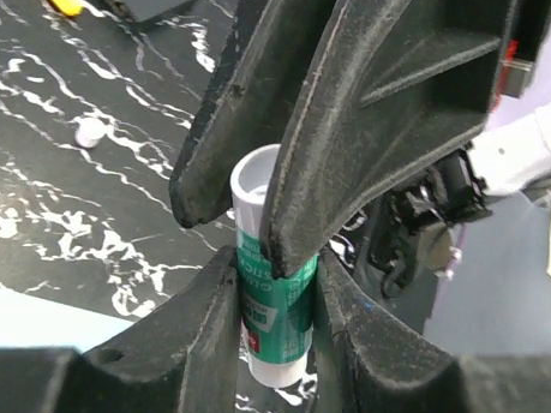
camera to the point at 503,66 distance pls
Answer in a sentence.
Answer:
The point at 503,66 sits 5.3 in from the camera.
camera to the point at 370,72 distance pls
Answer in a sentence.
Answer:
The point at 370,72 sits 4.3 in from the camera.
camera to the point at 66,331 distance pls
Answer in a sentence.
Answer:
The point at 66,331 sits 15.9 in from the camera.
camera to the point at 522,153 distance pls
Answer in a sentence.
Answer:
The point at 522,153 sits 20.0 in from the camera.
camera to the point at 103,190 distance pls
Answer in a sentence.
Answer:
The point at 103,190 sits 18.3 in from the camera.
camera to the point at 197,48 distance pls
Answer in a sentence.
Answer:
The point at 197,48 sits 23.1 in from the camera.
